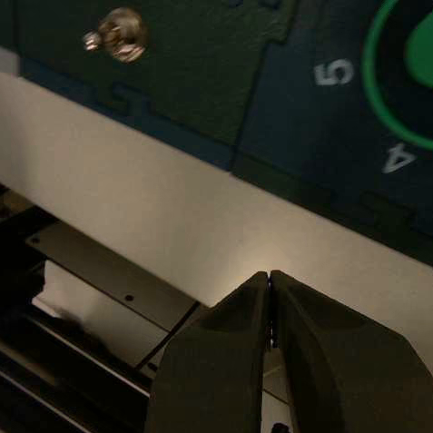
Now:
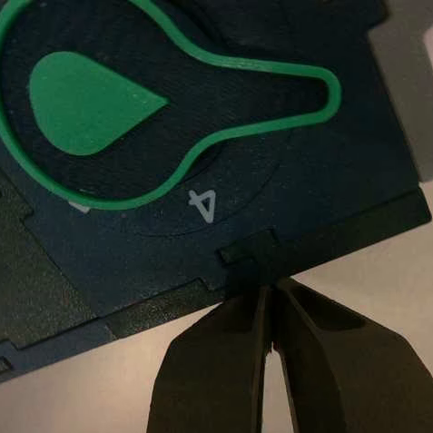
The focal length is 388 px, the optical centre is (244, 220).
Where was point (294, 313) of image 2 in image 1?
on the gripper
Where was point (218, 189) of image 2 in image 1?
moved
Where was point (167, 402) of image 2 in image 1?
on the gripper
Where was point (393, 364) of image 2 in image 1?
on the gripper
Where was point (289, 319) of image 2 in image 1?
on the gripper
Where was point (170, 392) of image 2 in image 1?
on the gripper
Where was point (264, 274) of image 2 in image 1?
moved
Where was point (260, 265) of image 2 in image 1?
moved
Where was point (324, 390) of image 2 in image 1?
on the gripper
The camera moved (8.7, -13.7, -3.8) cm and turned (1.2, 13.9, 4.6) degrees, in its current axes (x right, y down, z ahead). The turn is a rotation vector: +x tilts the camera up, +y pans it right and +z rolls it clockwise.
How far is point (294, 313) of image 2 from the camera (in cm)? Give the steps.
Same point in image 1: it moves with the camera, so can't triangulate
Depth by eye: about 10.1 cm
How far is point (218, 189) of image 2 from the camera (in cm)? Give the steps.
Same point in image 1: it moved, so can't triangulate
Depth by eye: about 10.3 cm
